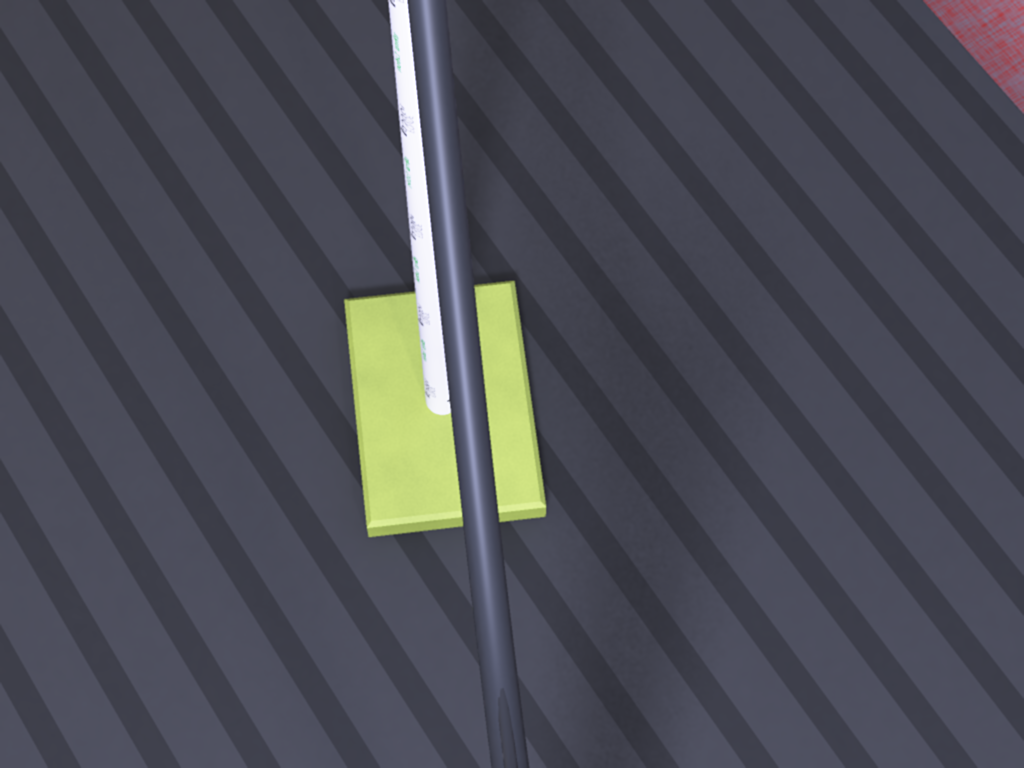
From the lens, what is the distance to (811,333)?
2.626 ft

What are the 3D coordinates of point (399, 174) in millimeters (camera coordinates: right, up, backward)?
(-50, 92, -831)

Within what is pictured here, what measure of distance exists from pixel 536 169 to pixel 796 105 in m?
0.121

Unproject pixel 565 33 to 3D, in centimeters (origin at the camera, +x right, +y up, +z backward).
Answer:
(2.4, 16.0, -86.1)

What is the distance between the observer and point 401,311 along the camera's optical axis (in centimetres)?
78.7

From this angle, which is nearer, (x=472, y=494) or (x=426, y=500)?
(x=472, y=494)

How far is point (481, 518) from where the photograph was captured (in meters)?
0.438

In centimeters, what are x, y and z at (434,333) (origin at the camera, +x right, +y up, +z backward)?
(-2.9, 1.9, -69.8)

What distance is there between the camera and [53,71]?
85.2 cm

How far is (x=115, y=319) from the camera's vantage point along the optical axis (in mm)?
802

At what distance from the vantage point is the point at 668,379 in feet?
2.597

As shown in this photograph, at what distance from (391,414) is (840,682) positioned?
0.208 m

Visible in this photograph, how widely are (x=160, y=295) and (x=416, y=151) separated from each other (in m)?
0.259

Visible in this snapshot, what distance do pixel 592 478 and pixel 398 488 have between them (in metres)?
0.081

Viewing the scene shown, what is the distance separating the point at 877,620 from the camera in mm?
750

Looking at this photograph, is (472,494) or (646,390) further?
(646,390)

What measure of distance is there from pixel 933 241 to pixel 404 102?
1.113 ft

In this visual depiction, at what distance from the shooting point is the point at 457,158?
0.425m

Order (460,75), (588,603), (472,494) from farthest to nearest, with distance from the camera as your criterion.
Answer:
(460,75), (588,603), (472,494)

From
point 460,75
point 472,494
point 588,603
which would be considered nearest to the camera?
point 472,494

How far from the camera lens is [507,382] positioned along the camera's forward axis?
30.48 inches

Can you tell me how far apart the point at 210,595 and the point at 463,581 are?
0.331 feet

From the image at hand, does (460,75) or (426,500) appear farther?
(460,75)
